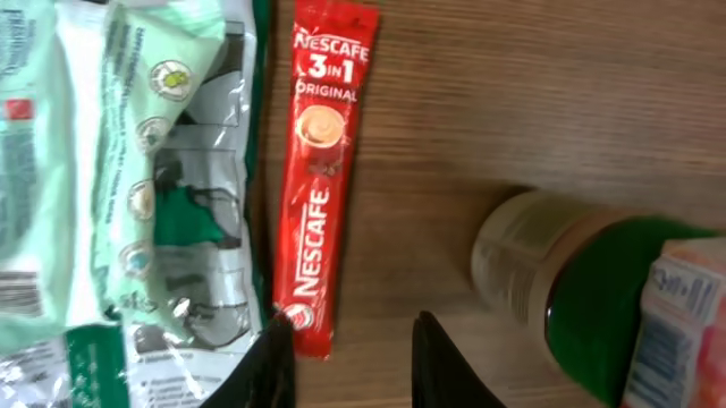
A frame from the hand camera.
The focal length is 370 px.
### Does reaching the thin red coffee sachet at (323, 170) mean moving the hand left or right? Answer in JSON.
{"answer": "left"}

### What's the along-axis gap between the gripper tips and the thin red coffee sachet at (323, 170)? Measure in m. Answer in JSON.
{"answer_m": 0.07}

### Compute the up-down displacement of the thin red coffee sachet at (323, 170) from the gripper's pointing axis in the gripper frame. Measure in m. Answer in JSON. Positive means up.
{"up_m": 0.02}

